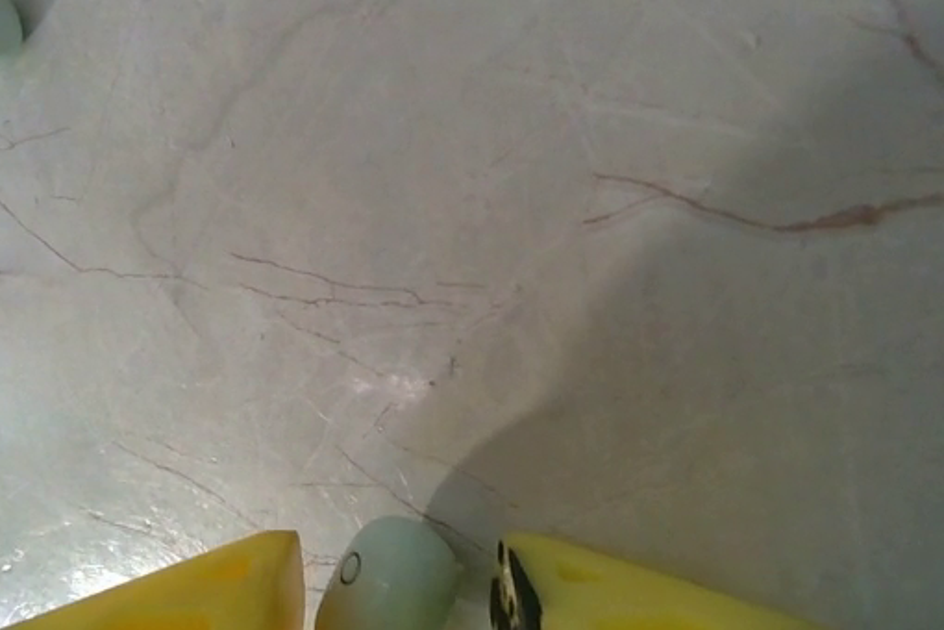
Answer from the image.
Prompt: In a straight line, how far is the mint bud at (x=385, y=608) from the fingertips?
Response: 0.006 m

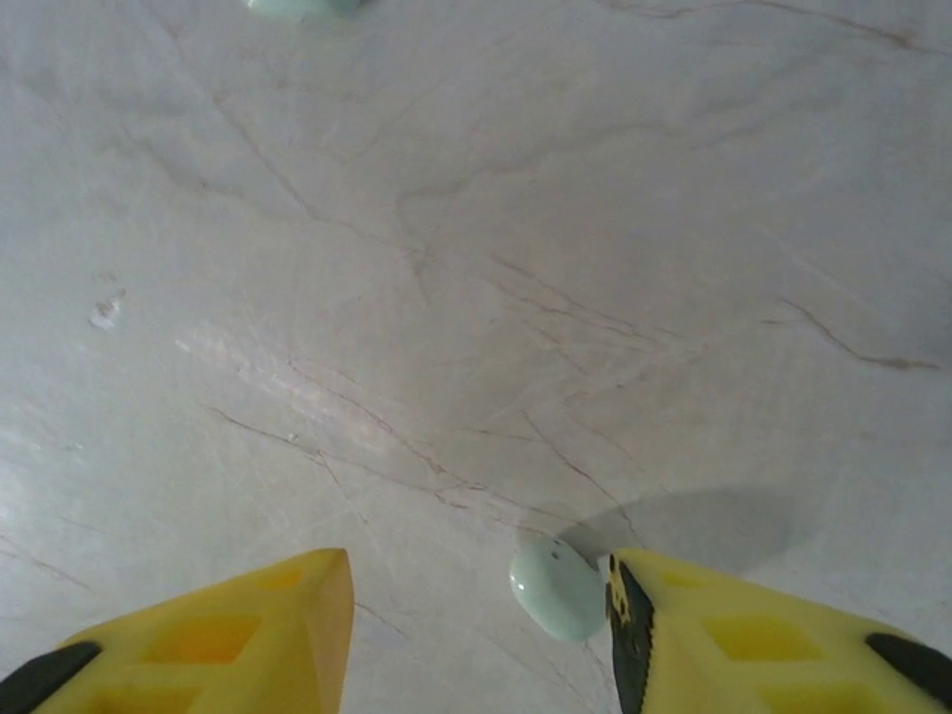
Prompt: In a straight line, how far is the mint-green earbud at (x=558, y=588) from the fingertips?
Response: 0.033 m

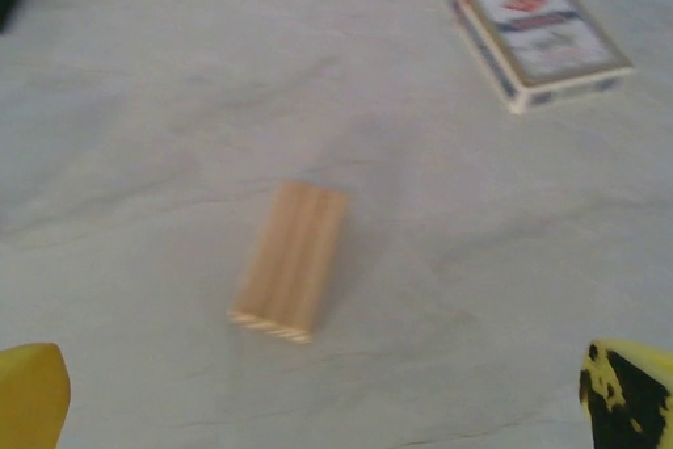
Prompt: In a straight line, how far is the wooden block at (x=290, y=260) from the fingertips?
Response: 0.107 m

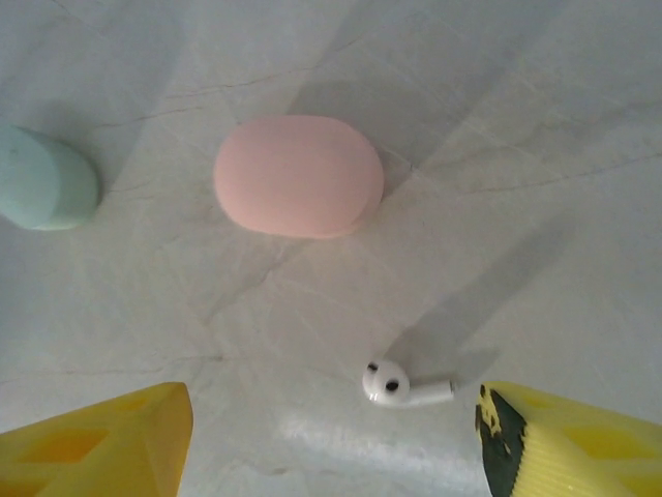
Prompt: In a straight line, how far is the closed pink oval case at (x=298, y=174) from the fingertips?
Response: 0.073 m

